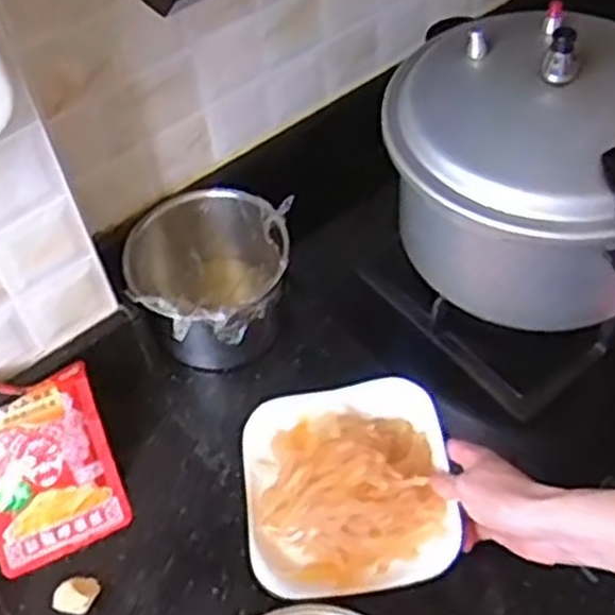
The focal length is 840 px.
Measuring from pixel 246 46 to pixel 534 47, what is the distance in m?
0.267

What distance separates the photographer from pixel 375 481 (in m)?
0.696

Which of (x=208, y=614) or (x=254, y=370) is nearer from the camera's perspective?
(x=208, y=614)

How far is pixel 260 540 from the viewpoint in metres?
0.709

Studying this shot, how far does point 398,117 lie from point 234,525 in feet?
1.215

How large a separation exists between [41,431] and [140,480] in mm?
109

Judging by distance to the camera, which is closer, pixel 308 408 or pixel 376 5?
pixel 308 408

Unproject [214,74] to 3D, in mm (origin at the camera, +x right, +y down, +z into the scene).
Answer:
(-89, -221, 781)

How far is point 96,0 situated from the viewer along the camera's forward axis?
0.646 meters

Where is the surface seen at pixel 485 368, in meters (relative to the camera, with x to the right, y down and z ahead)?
(0.165, 0.055, 0.798)

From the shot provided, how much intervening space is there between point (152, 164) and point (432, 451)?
37.3 cm

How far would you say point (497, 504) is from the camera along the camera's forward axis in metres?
0.627

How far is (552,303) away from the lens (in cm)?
71.6

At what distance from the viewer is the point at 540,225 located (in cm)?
60.7

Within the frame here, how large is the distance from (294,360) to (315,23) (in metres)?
0.337

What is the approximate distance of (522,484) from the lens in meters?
0.627

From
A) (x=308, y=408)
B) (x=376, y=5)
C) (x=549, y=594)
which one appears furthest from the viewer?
(x=376, y=5)

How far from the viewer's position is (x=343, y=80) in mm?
910

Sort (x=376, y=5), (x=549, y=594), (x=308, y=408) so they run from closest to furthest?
(x=549, y=594) → (x=308, y=408) → (x=376, y=5)

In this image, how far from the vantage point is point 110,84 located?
2.319 ft

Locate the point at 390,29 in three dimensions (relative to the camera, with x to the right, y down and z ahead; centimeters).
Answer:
(9.2, -30.9, 91.1)

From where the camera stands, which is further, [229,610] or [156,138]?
[156,138]

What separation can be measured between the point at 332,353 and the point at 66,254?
27.8 centimetres
